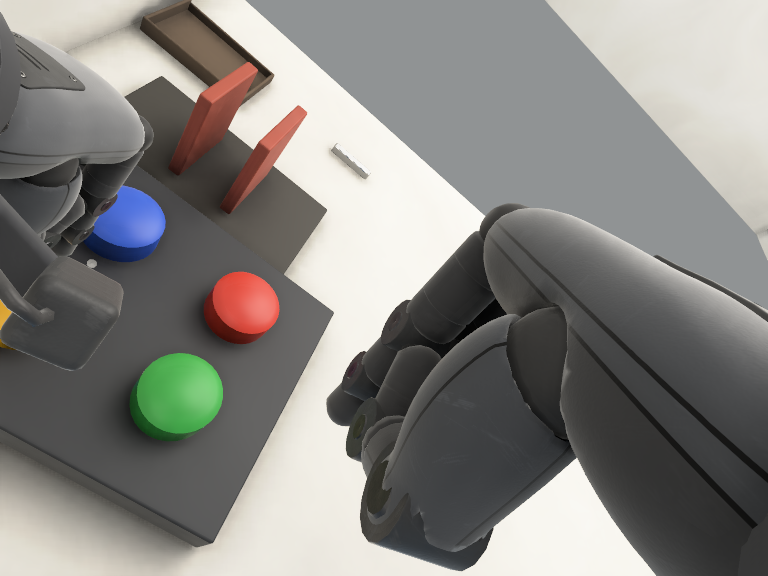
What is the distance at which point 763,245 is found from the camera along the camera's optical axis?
216.9cm

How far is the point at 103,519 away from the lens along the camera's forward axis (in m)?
0.311

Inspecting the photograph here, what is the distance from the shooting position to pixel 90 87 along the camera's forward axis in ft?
0.665

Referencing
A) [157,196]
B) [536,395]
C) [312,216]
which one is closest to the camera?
[536,395]

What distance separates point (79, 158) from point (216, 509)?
23.9 cm

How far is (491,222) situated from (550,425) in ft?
0.222

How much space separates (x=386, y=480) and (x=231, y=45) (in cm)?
63.8

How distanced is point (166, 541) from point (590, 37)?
7.242 ft

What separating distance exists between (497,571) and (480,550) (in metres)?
0.448

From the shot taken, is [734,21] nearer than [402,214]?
No

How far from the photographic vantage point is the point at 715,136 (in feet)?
6.608

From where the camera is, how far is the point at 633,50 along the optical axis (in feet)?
6.221

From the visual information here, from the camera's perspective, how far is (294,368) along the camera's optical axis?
0.408 m

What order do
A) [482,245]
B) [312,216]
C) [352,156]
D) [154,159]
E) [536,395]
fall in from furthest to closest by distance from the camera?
[352,156] → [312,216] → [154,159] → [482,245] → [536,395]

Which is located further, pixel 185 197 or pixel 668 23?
pixel 668 23

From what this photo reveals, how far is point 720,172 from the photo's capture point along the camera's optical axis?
6.900 ft

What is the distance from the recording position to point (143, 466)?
308 mm

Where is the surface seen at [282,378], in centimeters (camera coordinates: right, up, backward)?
(-8.5, -7.6, -39.7)

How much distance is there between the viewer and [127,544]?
31.2cm

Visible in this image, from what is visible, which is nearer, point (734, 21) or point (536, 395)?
point (536, 395)

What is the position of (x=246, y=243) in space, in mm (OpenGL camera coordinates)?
(-133, 43, -459)

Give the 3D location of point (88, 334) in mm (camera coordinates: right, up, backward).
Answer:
(-66, -10, -106)

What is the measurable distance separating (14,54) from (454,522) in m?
0.175
